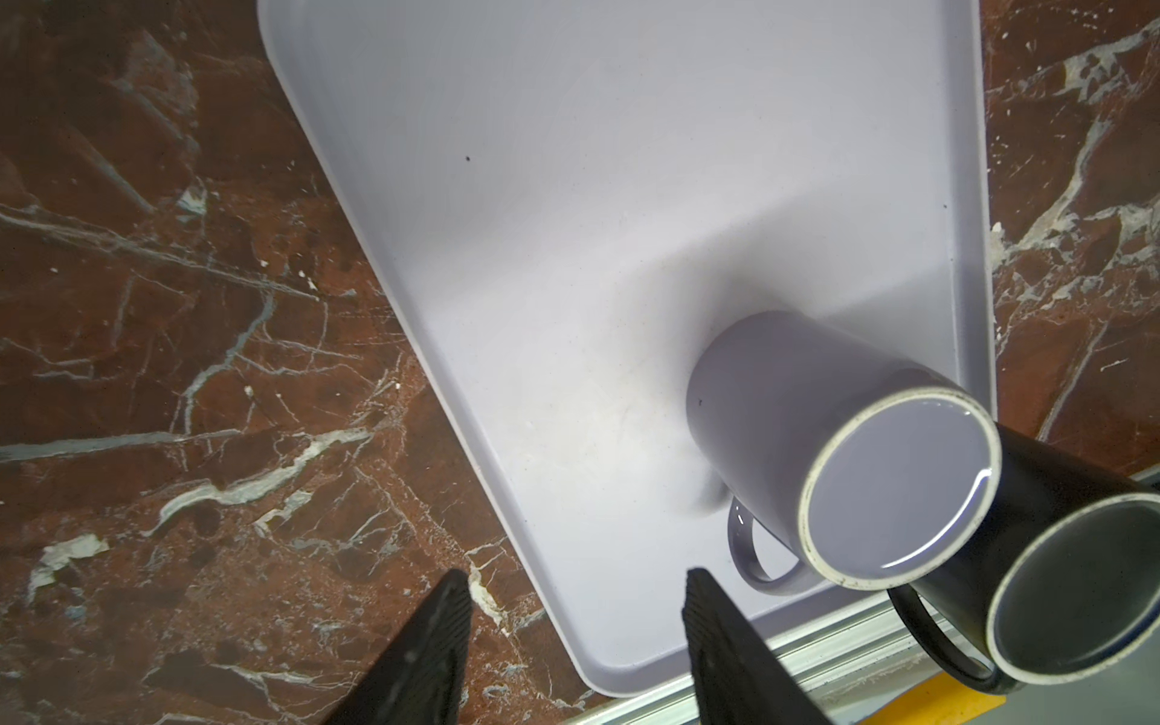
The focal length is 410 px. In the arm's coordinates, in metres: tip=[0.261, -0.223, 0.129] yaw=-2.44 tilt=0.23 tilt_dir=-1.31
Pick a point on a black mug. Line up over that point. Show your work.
Black mug: at (1045, 590)
Going straight down, the gripper lands at: (550, 404)
Offset right in the picture ≈ 0.171 m
Offset up in the picture ≈ -0.037 m
Picture right, in the arm's axes = (cos(yaw), sin(yaw)) = (cos(-2.44), sin(-2.44)) = (-0.764, -0.645)
Picture up, in the arm's axes = (-sin(yaw), cos(yaw)) = (0.645, -0.764)
Move = offset right × picture right + offset up × picture up = 0.171 × (-0.764, -0.645) + (-0.037) × (0.645, -0.764) = (-0.155, -0.082) m
Target = tip + move = (0.261, -0.223) + (-0.155, -0.082) = (0.106, -0.305) m
Distance to move = √((-0.155)² + (-0.082)²) = 0.175 m
Lined up already (within 0.02 m)? 0.175 ≥ 0.02, so no
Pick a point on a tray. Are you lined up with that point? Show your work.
Tray: at (609, 177)
Going straight down, the gripper lands at: (550, 404)
Offset right in the picture ≈ 0.028 m
Offset up in the picture ≈ 0.102 m
Picture right, in the arm's axes = (cos(yaw), sin(yaw)) = (cos(-2.44), sin(-2.44)) = (-0.764, -0.645)
Picture up, in the arm's axes = (-sin(yaw), cos(yaw)) = (0.645, -0.764)
Move = offset right × picture right + offset up × picture up = 0.028 × (-0.764, -0.645) + 0.102 × (0.645, -0.764) = (0.044, -0.096) m
Target = tip + move = (0.261, -0.223) + (0.044, -0.096) = (0.305, -0.319) m
Distance to move = √(0.044² + (-0.096)²) = 0.106 m
Lined up (within 0.02 m)? 0.106 ≥ 0.02, so no
